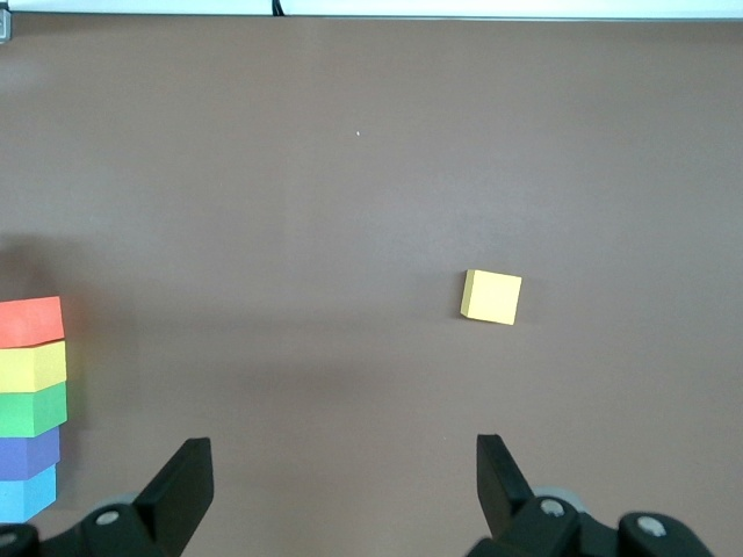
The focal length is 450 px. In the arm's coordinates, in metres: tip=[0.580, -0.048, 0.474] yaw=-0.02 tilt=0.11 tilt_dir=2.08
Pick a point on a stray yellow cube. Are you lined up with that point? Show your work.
Stray yellow cube: pixel (491, 293)
Where the gripper would land: (382, 315)
Error right in the picture ≈ 0.141 m
Error up in the picture ≈ 0.034 m
Picture right, in the arm's axes = (cos(yaw), sin(yaw)) = (cos(-0.02), sin(-0.02)) = (1.000, -0.020)
Picture up, in the arm's axes = (-sin(yaw), cos(yaw)) = (0.020, 1.000)
Move = error right × picture right + error up × picture up = 0.141 × (1.000, -0.020) + 0.034 × (0.020, 1.000) = (0.142, 0.031) m
Target = tip + move = (0.580, -0.048) + (0.142, 0.031) = (0.722, -0.017) m
Distance to move = √(0.142² + 0.031²) = 0.145 m
Lined up (within 0.02 m)? 0.145 ≥ 0.02, so no
